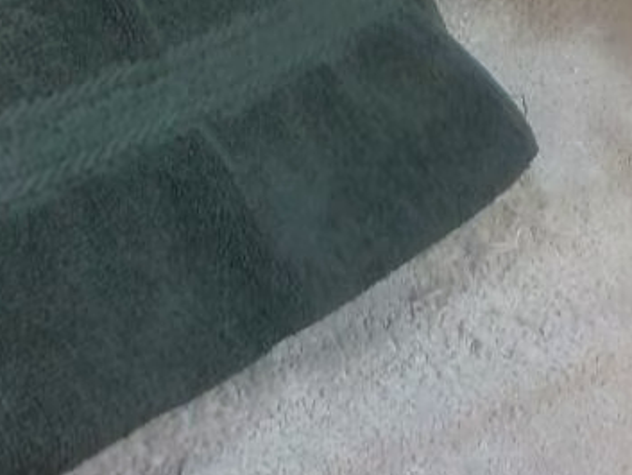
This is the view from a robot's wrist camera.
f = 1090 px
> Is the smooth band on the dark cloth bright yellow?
No, it's grey-green.
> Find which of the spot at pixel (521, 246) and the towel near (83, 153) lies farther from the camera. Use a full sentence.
Of the spot at pixel (521, 246) and the towel near (83, 153), the one sitting further away is the spot at pixel (521, 246).
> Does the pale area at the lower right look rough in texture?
Yes, it looks rough.
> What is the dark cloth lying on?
A pale, fuzzy, carpet-like surface.
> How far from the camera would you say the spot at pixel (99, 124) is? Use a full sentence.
From the viewpoint of this photo, the spot at pixel (99, 124) is 30.7cm away.
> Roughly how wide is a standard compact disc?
A standard compact disc is about 12 centimetres across.
